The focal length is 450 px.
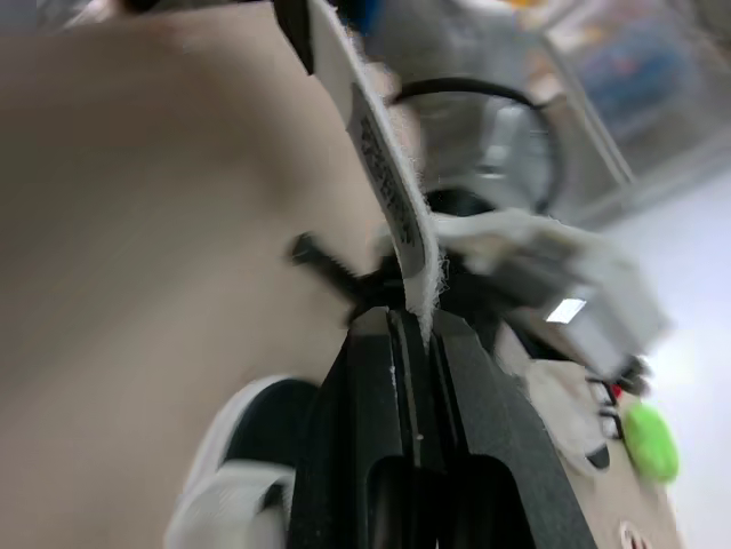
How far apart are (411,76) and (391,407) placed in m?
0.189

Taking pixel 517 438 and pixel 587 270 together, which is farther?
pixel 587 270

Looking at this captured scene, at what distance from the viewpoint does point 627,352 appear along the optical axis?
124 mm

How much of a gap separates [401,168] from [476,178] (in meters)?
0.129

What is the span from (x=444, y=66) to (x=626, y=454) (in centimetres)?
57.6

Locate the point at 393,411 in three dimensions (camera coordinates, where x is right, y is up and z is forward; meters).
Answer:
(0.004, -0.018, 0.061)

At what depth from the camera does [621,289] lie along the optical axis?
0.124 m

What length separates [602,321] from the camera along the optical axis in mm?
123

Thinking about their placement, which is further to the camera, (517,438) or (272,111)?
(272,111)

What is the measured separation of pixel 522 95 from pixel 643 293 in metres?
0.118

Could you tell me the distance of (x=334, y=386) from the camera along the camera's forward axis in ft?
0.226

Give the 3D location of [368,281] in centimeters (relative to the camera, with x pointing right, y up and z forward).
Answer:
(0.1, -0.2, 17.3)

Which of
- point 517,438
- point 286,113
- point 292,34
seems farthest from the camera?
point 286,113

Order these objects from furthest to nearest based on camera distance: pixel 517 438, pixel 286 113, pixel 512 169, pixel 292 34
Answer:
1. pixel 286 113
2. pixel 512 169
3. pixel 292 34
4. pixel 517 438

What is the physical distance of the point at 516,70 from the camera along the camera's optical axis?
200 millimetres

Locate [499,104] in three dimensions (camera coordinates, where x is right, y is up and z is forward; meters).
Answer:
(0.059, 0.075, 0.196)

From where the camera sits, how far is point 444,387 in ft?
0.214

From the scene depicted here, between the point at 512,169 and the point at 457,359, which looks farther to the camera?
the point at 512,169

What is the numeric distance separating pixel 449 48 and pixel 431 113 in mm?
29

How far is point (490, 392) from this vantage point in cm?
6.5

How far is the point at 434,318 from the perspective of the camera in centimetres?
8.0

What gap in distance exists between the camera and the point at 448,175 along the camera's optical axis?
20.7cm

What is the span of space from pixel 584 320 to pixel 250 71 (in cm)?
23.6
